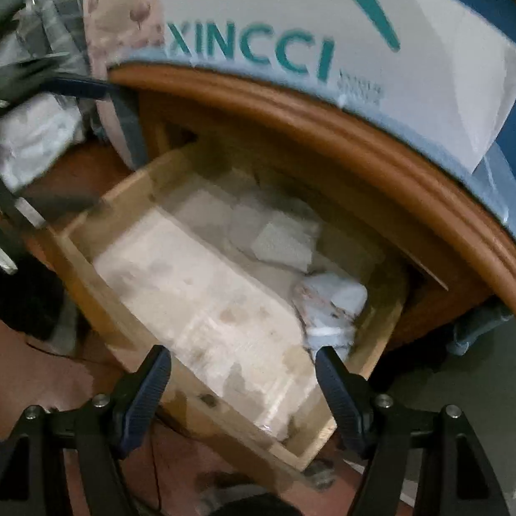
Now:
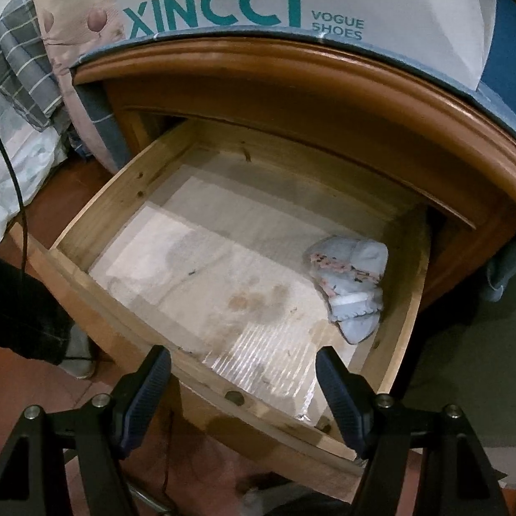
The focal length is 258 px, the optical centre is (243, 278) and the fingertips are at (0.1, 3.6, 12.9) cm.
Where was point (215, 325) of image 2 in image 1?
[203, 333]
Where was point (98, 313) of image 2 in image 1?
[101, 306]
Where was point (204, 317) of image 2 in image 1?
[194, 325]
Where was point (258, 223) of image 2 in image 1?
[255, 246]
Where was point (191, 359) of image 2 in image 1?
[178, 362]
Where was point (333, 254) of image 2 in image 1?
[317, 288]
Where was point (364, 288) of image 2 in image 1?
[339, 324]
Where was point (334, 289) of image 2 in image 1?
[312, 320]
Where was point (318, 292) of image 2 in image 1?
[297, 319]
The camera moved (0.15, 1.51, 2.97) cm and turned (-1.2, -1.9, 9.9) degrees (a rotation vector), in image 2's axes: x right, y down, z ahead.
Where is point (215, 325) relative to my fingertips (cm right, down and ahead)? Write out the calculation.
Same point in image 1: (203, 333)
Lens distortion: small
Corrected for the turn = (203, 333) rotated by (1.2, 1.9, -9.9) degrees = (221, 332)
Parallax in y = 332 − 325 = 7 px, too small to triangulate
Depth by eye ≈ 26.2 cm
Right of the camera = (x − centre x) × depth ÷ focal length = (215 − 243) × 26.2 ÷ 258 = -2.8 cm
Down from the camera = (y − centre y) × depth ÷ focal length = (325 − 278) × 26.2 ÷ 258 = 4.8 cm
From the fingertips = (right, down, depth) − fingertips = (-2.8, 4.8, 26.2) − (0.1, 3.6, 12.9) = (-2.9, 1.2, 13.3) cm
Would the fingertips close on that exact spot? no
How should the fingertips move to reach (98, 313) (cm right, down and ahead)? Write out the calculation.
Same point in image 1: (101, 306)
Lens distortion: too large to triangulate
Depth by eye ≈ 13.5 cm
Right of the camera ≈ -8.6 cm
Down from the camera ≈ 2.1 cm
From the fingertips = (right, down, depth) − fingertips = (-8.6, 2.1, 13.5) − (0.1, 3.6, 12.9) = (-8.7, -1.5, 0.6) cm
Would the fingertips close on that exact spot? no
